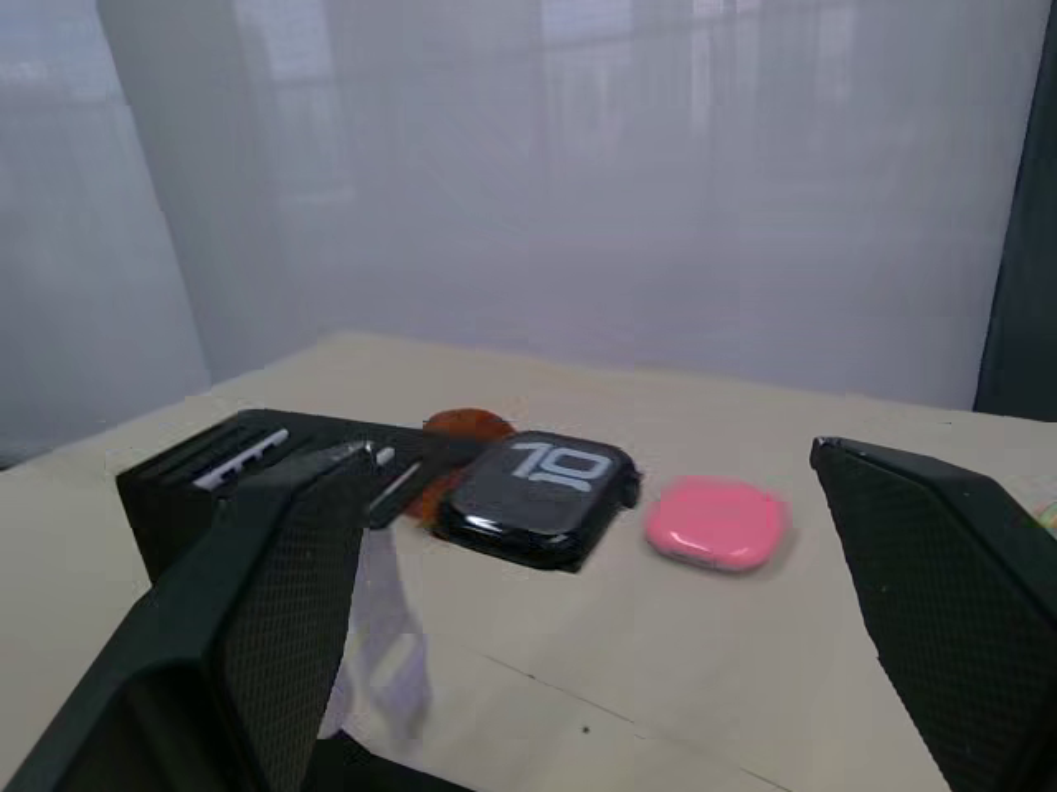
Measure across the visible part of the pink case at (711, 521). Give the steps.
True span ≈ 8.0 cm
Edge pixels: (650, 512), (782, 533)
Span in pixels = √((782 - 650)² + (533 - 512)²) = 134 px
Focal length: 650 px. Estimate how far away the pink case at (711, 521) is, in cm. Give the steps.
Depth = focal length · true span / span in pixels = 650 · 8.0 / 134 = 38.8 cm
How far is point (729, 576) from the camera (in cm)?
37.3
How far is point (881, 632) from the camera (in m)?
0.085
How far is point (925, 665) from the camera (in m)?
0.075
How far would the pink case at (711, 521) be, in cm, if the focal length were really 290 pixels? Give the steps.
Depth = focal length · true span / span in pixels = 290 · 8.0 / 134 = 17.3 cm
